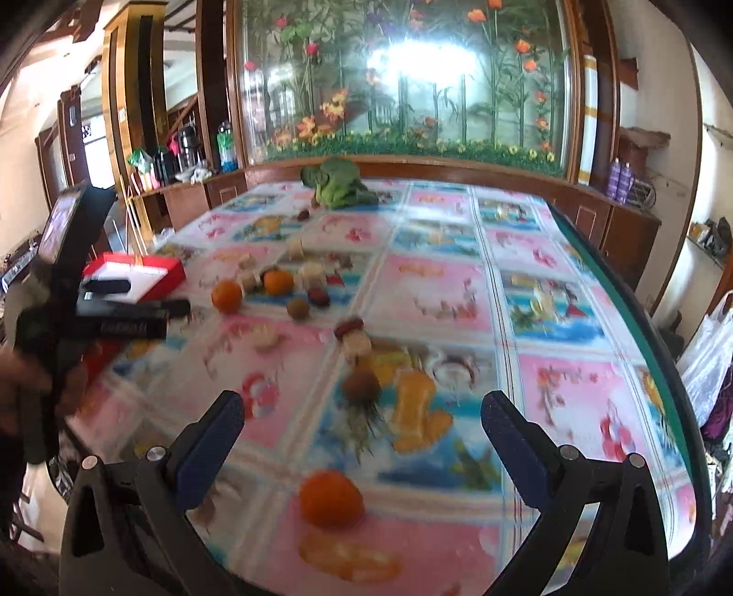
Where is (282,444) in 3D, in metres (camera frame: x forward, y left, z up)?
(0.167, 0.054, -0.089)

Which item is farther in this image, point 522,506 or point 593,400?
point 593,400

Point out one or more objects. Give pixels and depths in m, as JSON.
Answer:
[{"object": "red box", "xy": [138, 275], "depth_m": 0.353}, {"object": "brown fruit", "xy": [361, 386], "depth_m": 0.188}]

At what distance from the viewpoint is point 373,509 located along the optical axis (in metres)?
0.131

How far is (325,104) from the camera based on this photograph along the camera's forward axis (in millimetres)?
1149

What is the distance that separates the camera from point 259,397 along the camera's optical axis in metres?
0.199

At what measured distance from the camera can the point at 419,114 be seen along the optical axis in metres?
1.124

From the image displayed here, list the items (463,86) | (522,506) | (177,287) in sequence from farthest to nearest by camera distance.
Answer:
(463,86), (177,287), (522,506)

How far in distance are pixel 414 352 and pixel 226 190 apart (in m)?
1.609

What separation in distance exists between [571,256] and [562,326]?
8.14 inches

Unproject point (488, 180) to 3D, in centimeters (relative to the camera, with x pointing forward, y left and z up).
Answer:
(115.8, -60.0, 62.1)

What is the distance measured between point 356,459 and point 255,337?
15.0 centimetres

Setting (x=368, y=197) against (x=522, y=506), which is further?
(x=368, y=197)

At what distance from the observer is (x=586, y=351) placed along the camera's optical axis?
0.213m

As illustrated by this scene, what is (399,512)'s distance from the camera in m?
0.129

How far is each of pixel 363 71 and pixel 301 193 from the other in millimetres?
971

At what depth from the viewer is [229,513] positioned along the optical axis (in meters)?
0.124

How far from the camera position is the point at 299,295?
304mm
